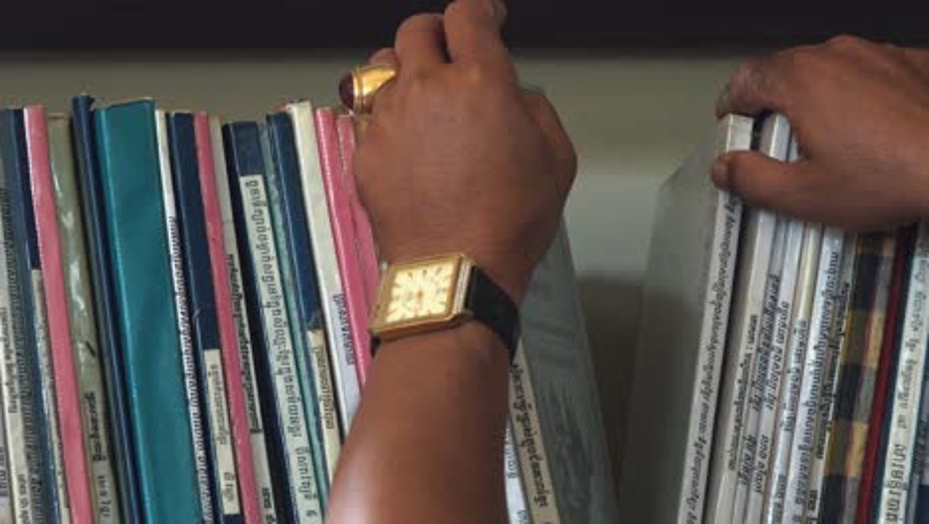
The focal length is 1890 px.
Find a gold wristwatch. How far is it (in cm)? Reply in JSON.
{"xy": [441, 300], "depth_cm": 85.6}
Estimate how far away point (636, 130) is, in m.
1.253
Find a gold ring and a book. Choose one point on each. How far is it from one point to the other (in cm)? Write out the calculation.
Gold ring: at (364, 86), depth ≈ 92.2 cm
Book: at (326, 264), depth ≈ 96.2 cm
Difference in the image plane ≈ 9.0 cm
Depth difference = 96.2 − 92.2 = 4.0 cm
Straight-line distance = √(difference in the image plane² + depth difference²) = √(9.0² + 4.0²) = 9.8 cm
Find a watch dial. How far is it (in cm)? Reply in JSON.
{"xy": [421, 292], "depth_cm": 86.3}
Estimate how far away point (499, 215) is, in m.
0.870
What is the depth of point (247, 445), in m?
0.949
